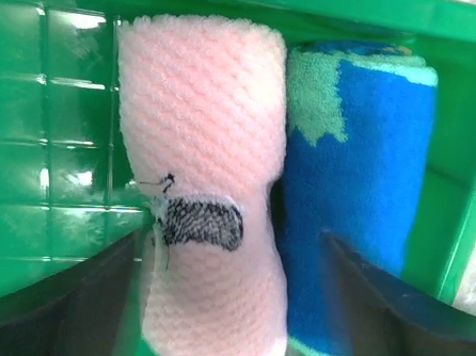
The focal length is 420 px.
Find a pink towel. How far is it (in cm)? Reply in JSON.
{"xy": [204, 111], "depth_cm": 13.4}
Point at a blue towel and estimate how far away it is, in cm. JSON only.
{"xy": [361, 100], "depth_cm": 14.7}
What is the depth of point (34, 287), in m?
0.092
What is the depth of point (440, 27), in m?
0.133
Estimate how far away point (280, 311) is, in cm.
16.6
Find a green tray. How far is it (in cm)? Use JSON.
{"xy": [24, 189], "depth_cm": 18.3}
